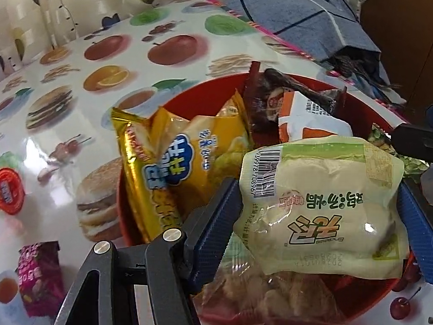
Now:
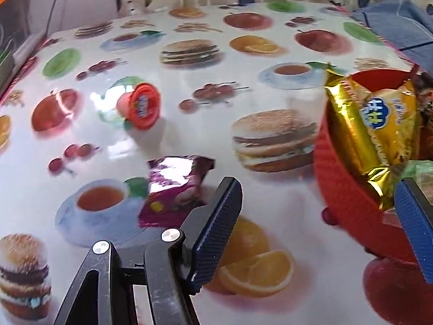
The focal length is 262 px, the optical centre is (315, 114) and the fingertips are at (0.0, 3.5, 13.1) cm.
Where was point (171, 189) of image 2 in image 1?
[28, 283]
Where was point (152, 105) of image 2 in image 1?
[14, 187]
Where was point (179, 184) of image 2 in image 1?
[31, 278]
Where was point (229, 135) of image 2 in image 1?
[75, 202]
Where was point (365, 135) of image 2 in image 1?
[149, 203]
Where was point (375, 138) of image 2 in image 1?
[160, 205]
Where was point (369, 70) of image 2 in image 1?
[194, 87]
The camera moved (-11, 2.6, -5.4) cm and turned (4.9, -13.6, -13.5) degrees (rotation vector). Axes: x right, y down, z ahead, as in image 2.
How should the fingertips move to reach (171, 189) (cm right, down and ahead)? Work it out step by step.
In image 1: (28, 283)
Lens distortion: too large to triangulate
Depth by eye ≈ 15.6 cm
Right of the camera ≈ -9.9 cm
Down from the camera ≈ 5.2 cm
From the fingertips = (right, down, depth) - fingertips = (-9.9, 5.2, 15.6) - (0.0, 3.5, 13.1) = (-9.9, 1.7, 2.5) cm
Between the fingers? no
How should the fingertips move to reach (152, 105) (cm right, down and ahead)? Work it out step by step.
In image 1: (14, 187)
Lens distortion: large, but it mostly cancels out here
Corrected for the turn = (14, 187) rotated by (-4.9, 13.6, 13.5) degrees = (117, 141)
Parallax in y = 141 - 105 = 36 px
Pixels from centre = 141 - 114 = 27 px
Depth = (focal length · move down - pixels from centre · move ahead) / parallax = (262 · 2.6 - 27 · (-5.4)) / 36 = (681.2 - (-145.8)) / 36 = 827 / 36 = 23.0 cm
Right of the camera ≈ -16.7 cm
Down from the camera ≈ -0.9 cm
From the fingertips = (right, down, depth) - fingertips = (-16.7, -0.9, 23.0) - (0.0, 3.5, 13.1) = (-16.7, -4.4, 9.9) cm
Between the fingers? no
